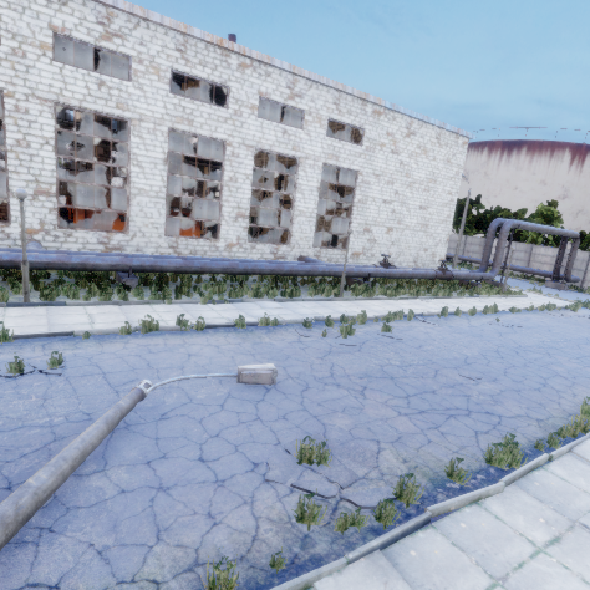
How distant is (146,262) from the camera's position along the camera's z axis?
642 inches

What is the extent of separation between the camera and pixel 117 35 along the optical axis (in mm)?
17997

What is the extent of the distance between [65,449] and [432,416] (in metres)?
6.62

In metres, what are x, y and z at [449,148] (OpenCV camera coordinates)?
(11.72, -10.96, 29.74)

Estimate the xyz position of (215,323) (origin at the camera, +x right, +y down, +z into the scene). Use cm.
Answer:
(-255, 94, 1322)

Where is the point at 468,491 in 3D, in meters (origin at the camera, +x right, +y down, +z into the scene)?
(2.70, 3.04, 5.87)

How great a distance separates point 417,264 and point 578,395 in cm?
2135

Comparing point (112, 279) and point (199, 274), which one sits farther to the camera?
point (199, 274)

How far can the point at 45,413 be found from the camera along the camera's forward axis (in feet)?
22.9

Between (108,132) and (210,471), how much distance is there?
117 ft

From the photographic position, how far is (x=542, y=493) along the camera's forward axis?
595cm

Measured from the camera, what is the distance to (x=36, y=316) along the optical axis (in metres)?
11.9

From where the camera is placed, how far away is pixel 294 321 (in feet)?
46.5

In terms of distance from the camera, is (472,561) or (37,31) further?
(37,31)

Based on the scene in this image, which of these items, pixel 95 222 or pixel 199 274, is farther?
pixel 95 222

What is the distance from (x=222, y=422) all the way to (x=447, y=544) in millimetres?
4125

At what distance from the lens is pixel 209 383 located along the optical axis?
8709 mm

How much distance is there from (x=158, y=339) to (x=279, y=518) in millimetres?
7248

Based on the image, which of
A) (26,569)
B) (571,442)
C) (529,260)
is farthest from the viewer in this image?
(529,260)

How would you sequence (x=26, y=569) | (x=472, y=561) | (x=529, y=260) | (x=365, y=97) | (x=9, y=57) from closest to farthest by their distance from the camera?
(x=26, y=569) → (x=472, y=561) → (x=9, y=57) → (x=365, y=97) → (x=529, y=260)

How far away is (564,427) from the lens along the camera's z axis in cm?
779

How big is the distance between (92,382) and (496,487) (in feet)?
25.1

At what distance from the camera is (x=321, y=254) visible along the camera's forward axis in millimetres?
25951
